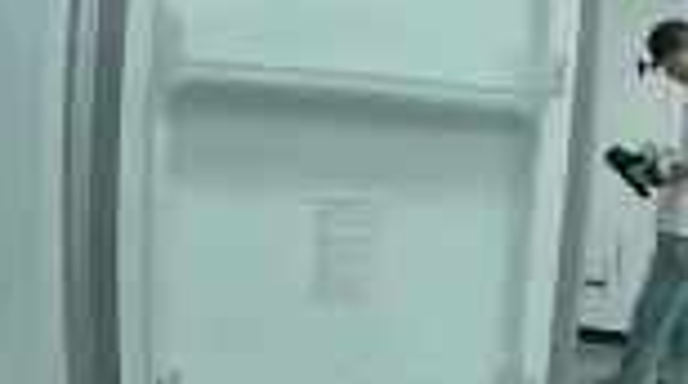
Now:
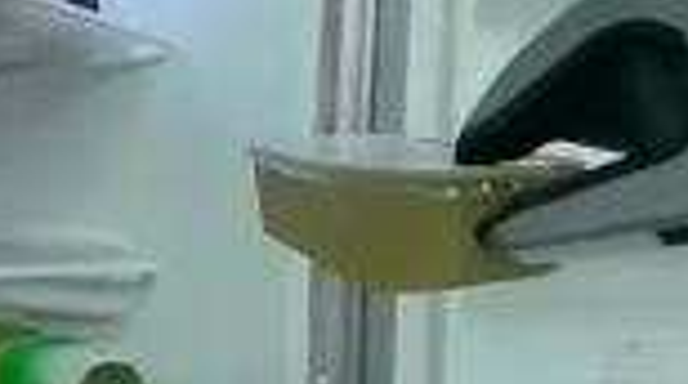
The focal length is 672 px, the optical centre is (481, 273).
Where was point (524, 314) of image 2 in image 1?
[233, 167]
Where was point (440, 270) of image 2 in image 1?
moved
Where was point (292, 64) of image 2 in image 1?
out of view
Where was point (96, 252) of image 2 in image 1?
out of view
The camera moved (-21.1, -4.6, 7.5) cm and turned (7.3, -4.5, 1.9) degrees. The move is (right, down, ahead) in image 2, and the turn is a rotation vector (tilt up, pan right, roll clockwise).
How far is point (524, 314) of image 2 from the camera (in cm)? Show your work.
Same point in image 1: (233, 167)
Lens distortion: too large to triangulate
Estimated depth ≈ 53.3 cm
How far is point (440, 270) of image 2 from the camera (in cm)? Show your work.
Same point in image 1: it moved, so can't triangulate
Estimated depth ≈ 24.3 cm
